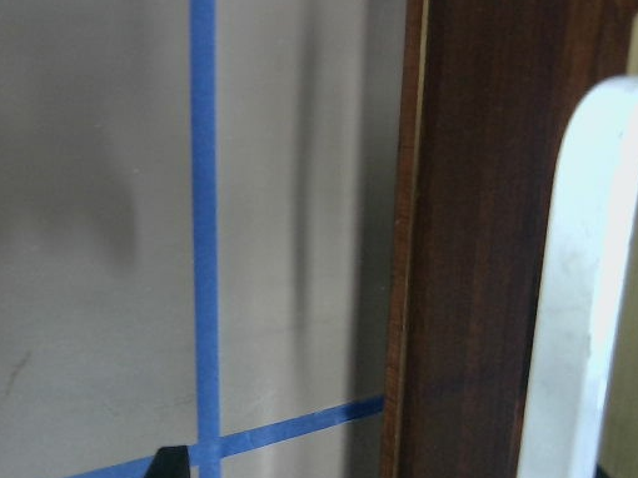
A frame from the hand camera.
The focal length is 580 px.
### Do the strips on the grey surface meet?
Yes, near the bottom.

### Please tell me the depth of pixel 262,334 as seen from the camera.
Around 25.3 centimetres.

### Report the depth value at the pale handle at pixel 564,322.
11.8 centimetres from the camera.

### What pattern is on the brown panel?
It has a dark wood-grain pattern.

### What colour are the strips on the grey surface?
The strips are blue.

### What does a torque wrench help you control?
It helps you control how tightly a bolt or nut is turned.

